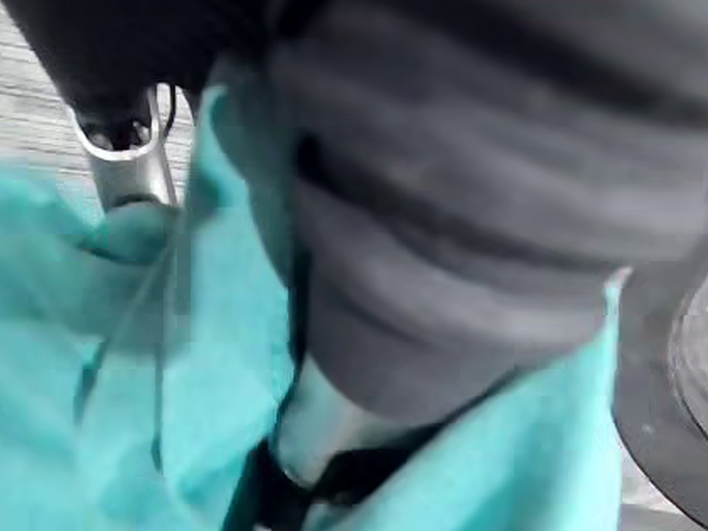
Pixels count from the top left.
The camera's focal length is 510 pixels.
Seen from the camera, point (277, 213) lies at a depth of 3.0 inches.
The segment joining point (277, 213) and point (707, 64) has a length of 2.0 inches.
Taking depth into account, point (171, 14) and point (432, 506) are 3.1 inches apart.
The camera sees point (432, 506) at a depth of 2.9 inches.
